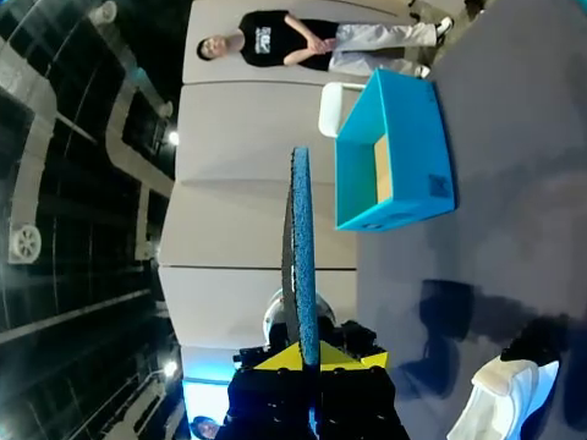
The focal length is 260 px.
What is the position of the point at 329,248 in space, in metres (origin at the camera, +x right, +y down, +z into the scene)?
(0.249, 0.198, 1.760)

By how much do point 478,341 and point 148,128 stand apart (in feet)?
19.64

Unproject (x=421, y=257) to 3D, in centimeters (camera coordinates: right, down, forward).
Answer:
(28.9, 8.0, 52.8)

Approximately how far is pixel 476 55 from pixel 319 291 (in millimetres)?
1619

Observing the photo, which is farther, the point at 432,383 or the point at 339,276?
the point at 339,276

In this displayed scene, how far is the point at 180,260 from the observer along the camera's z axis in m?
1.63

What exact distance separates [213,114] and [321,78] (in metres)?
0.87

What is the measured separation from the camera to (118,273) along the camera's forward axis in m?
4.18

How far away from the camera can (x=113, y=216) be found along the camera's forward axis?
4053mm

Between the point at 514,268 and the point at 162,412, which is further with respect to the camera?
the point at 162,412

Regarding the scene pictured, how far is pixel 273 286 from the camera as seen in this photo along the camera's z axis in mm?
1696

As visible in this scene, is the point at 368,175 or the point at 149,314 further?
the point at 149,314

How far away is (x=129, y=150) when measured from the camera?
4.21 m

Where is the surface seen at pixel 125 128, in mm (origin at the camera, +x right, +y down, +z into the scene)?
(-3228, -1826, 3958)

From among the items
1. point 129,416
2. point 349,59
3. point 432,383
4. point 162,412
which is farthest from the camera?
point 162,412

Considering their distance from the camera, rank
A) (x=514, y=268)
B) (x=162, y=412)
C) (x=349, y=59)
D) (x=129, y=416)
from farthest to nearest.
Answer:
(x=162, y=412) > (x=129, y=416) > (x=349, y=59) > (x=514, y=268)

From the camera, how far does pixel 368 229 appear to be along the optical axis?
0.71 metres

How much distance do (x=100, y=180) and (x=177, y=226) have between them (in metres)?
3.33

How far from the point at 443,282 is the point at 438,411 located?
280 mm

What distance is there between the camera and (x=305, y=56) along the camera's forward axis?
5.065ft

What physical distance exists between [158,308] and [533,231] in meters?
6.63

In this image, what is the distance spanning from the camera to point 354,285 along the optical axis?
5.631 feet

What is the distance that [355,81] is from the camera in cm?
180.0
